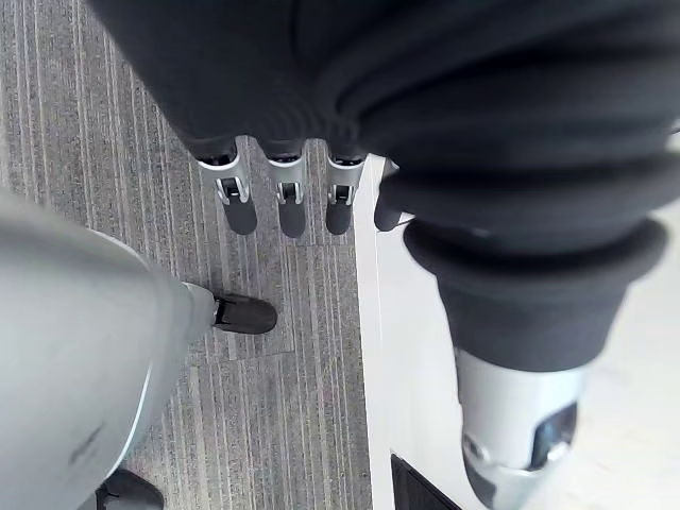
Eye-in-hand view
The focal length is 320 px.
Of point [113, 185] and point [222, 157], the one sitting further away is point [113, 185].
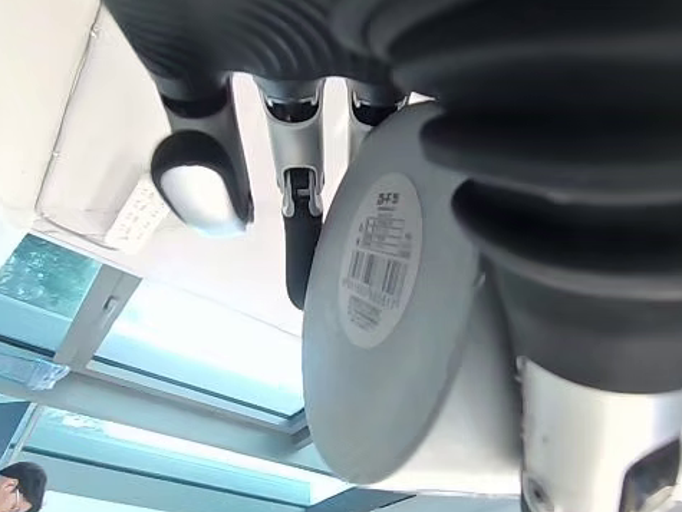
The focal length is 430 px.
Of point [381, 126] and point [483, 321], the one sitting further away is point [381, 126].
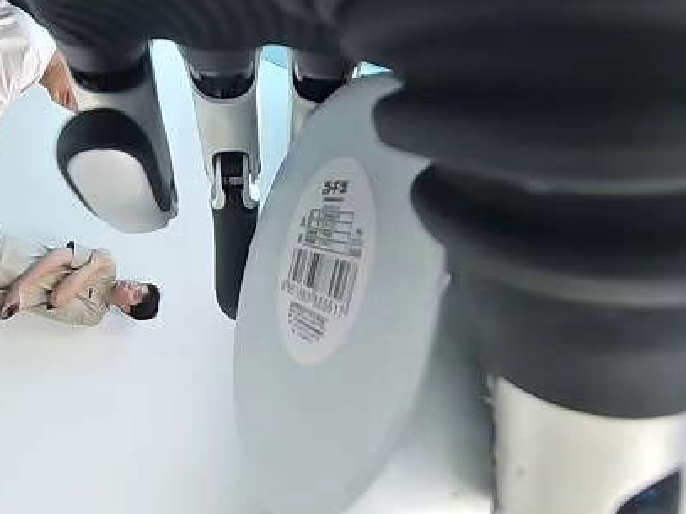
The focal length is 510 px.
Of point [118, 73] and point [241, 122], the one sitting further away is point [241, 122].
